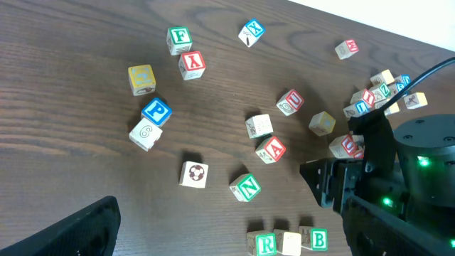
Query: Does the pale block at (195,170) measure less than 14 mm from side to side?
[a] Yes
[b] No
Result: b
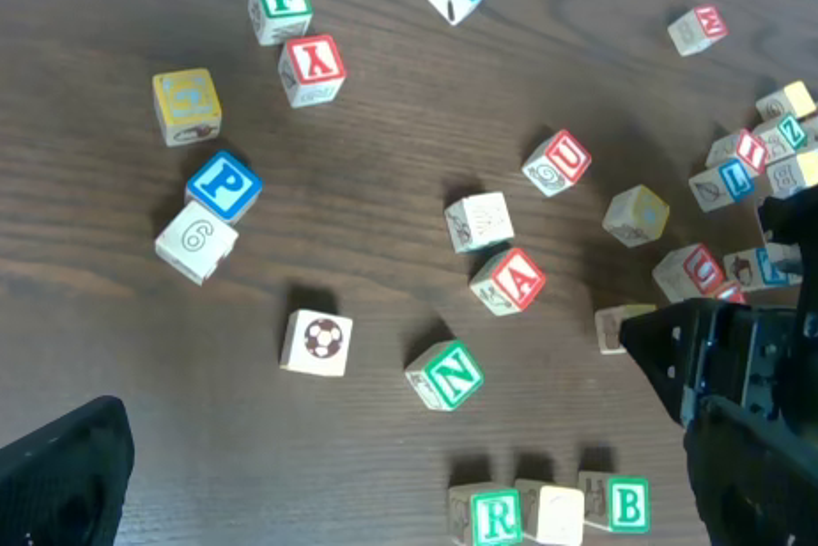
Query: Does the pale cube at (560,162) measure less than 70 mm from side to side?
[a] Yes
[b] No
Result: a
